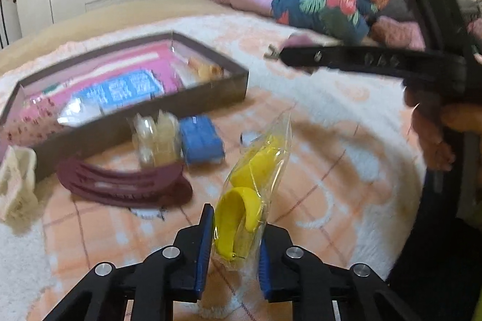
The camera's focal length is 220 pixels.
* **blanket visible:** yep
* **camera depth of the dark red hair clip:** 15 centimetres
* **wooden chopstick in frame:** nope
